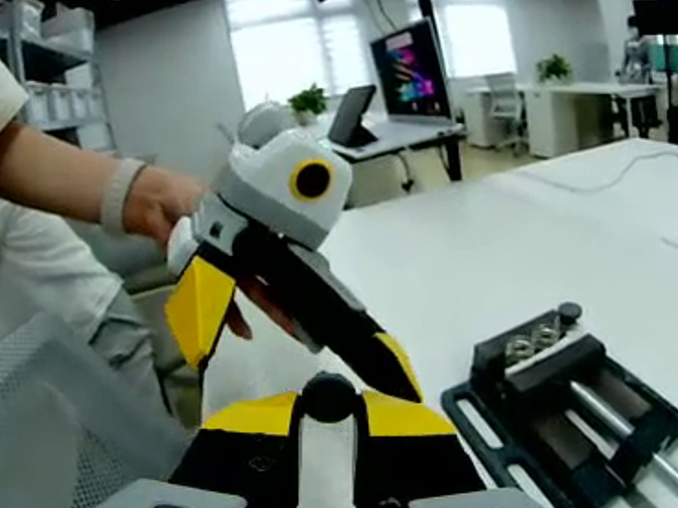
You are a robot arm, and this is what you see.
Point (199, 39) is at a depth of 386 cm.
The depth at point (494, 131) is 428 cm.
In this photo, of point (334, 448) and point (478, 339), the one closer to the camera is point (334, 448).
Taking depth into account, point (494, 131) and point (32, 337) are 483 cm apart.
The actual distance between point (478, 339) and point (597, 265) is close to 19 cm.
The z-distance from the camera to point (32, 337) is 19 cm.
From where the picture was taken, point (179, 116) is about 407 cm away.
